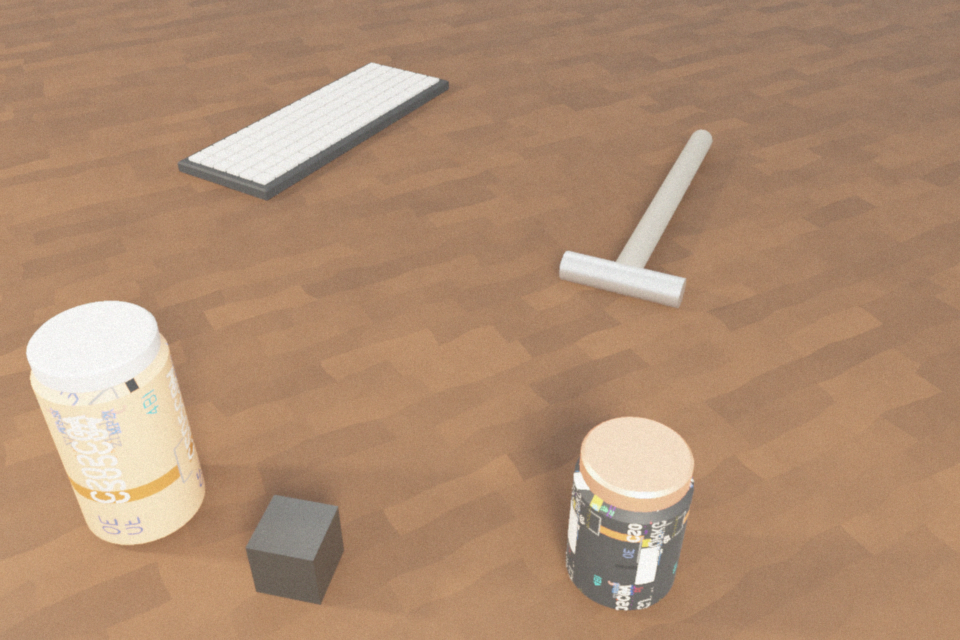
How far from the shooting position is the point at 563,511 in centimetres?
59.3

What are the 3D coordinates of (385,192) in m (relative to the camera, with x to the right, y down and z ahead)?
(-0.102, -0.138, 0.950)

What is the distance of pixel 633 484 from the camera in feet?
1.556

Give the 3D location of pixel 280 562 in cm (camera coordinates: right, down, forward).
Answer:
(-11.7, 14.3, 51.6)

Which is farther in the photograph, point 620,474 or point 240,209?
point 240,209

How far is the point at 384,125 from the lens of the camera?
1.074 meters

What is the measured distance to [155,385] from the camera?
1.683 ft

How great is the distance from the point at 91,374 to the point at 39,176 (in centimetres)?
59.6

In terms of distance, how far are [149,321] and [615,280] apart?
413mm

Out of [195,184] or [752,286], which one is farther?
[195,184]

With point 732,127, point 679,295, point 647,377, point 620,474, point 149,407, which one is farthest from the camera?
point 732,127

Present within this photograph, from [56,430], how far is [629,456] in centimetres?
33.1

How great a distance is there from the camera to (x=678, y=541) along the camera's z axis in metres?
0.505

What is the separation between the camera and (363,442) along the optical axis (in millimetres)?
645

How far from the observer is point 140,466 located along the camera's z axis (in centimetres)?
52.8

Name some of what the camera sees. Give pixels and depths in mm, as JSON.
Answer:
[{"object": "keyboard", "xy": [312, 130], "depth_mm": 1035}, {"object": "hammer", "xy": [644, 240], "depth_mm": 825}]

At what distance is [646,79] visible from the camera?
121.0 centimetres

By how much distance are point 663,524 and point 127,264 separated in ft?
1.918
